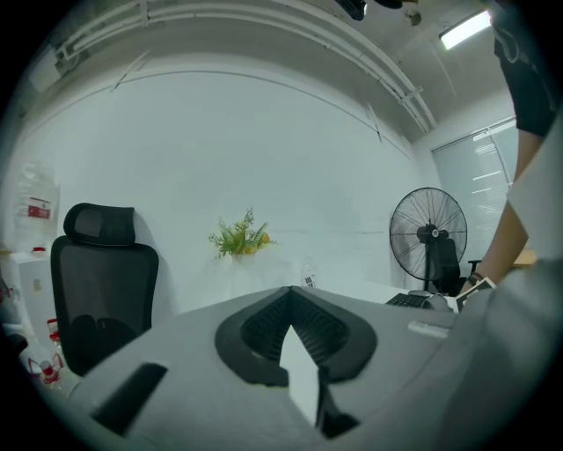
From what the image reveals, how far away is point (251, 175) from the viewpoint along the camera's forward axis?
0.58 metres

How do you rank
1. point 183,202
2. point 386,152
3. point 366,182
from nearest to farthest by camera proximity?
point 183,202 → point 366,182 → point 386,152

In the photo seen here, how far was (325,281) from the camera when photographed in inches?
25.50

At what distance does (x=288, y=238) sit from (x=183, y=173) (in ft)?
1.82

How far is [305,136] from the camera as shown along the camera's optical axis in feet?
2.34

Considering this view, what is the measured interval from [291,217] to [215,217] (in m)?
0.33

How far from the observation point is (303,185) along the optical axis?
66.6cm

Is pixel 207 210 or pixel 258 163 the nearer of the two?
pixel 207 210

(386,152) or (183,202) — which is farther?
(386,152)

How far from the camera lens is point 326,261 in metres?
0.66

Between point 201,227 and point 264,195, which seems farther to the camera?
point 264,195

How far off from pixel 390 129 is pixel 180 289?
253.9 cm

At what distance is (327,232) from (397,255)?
73.4cm

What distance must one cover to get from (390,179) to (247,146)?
4.090 feet

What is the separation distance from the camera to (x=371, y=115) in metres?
1.12

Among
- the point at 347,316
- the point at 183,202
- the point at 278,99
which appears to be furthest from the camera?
the point at 278,99

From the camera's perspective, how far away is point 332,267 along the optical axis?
671 mm

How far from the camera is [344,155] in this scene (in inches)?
31.89

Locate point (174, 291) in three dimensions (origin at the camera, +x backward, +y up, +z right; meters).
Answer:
(-0.413, -0.275, -0.443)

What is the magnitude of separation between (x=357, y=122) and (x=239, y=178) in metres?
1.21

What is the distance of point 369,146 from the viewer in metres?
0.96

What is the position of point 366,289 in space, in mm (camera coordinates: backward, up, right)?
(-676, -398, 496)

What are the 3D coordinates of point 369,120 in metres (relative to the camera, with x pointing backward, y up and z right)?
(-1.063, 1.109, 0.913)
